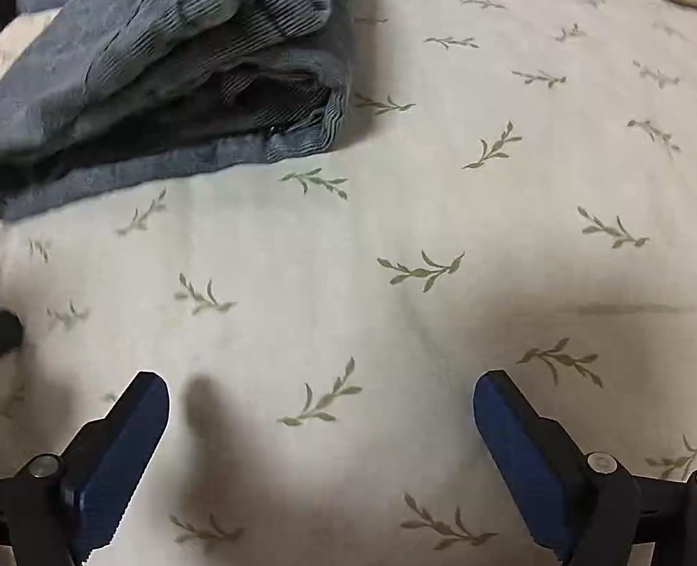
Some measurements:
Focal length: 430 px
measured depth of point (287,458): 4.5 inches
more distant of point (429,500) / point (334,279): point (334,279)
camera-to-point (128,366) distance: 5.3 inches
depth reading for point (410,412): 4.5 inches
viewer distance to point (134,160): 6.5 inches
